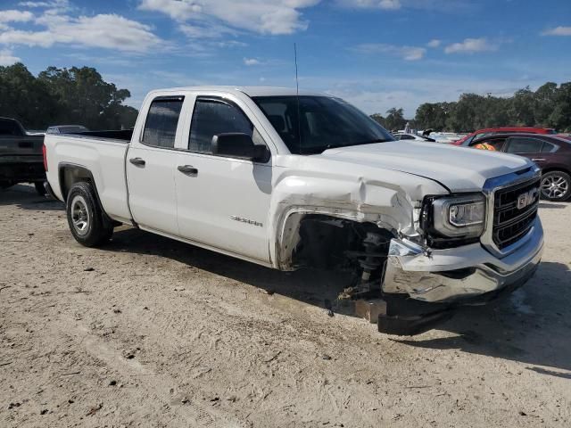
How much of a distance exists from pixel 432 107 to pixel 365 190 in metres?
74.6

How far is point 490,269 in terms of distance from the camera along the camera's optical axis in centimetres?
336

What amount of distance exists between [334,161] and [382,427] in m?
1.88

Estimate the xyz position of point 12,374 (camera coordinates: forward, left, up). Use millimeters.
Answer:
(3283, 1838, -1082)

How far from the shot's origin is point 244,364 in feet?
11.3

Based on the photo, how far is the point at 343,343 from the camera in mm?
3770

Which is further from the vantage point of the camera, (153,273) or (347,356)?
(153,273)

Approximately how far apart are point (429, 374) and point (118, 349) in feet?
7.38

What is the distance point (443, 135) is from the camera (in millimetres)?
25547

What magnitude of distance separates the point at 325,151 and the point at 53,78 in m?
69.0

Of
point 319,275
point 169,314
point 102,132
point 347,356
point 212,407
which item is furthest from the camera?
point 102,132

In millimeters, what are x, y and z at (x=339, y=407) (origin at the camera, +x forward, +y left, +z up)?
(2955, -327, -1168)

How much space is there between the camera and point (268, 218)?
13.4 feet

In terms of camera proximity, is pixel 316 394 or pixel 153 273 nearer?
pixel 316 394

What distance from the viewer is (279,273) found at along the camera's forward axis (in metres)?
5.39

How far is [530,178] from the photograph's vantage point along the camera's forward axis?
154 inches

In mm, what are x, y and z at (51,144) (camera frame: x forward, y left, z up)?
(6750, 3236, 968)

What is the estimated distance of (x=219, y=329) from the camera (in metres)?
3.99

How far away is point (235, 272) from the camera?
544 cm

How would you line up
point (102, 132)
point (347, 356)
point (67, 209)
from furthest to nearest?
1. point (102, 132)
2. point (67, 209)
3. point (347, 356)

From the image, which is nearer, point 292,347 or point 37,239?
point 292,347

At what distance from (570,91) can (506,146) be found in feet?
207

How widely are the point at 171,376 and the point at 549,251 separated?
5.10 m
